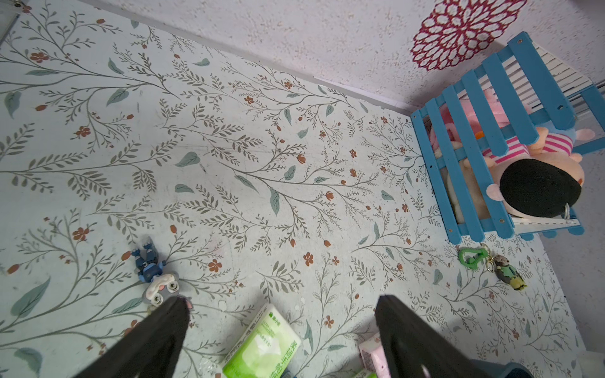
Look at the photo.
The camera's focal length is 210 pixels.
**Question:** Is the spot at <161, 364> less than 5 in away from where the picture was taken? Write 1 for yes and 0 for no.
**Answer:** 1

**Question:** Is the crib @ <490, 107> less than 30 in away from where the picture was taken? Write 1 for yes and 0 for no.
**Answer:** 1

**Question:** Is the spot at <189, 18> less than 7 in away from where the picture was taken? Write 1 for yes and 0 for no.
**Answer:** 0

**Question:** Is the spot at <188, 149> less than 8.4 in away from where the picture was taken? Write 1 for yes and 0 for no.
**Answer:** 0

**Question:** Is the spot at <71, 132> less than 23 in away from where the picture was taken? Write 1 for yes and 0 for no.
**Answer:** 1

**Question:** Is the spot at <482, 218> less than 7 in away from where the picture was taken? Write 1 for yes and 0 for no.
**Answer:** 0

